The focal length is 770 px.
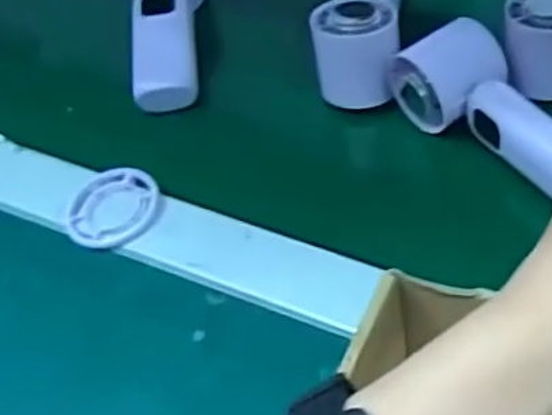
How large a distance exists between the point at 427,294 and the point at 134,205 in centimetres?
21.1

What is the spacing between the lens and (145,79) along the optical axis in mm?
532

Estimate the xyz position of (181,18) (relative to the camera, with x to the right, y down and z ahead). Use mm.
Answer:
(-63, -133, 557)

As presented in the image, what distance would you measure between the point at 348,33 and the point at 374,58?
0.87 inches

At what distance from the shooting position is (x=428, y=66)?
444 millimetres

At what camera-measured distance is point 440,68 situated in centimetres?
44.2

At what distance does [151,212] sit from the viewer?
18.39 inches

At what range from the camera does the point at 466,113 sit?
44.2 cm

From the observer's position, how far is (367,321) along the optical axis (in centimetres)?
30.1

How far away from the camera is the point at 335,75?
48.8 centimetres

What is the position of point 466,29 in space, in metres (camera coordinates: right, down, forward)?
(0.119, -0.111, 0.462)

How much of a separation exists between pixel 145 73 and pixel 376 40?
0.162 metres

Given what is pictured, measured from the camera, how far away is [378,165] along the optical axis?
21.05 inches

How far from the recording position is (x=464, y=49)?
0.450 m

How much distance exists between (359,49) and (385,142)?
7.3 cm

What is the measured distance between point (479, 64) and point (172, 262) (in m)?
0.210

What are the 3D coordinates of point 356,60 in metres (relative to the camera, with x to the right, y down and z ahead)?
(0.051, -0.092, 0.476)
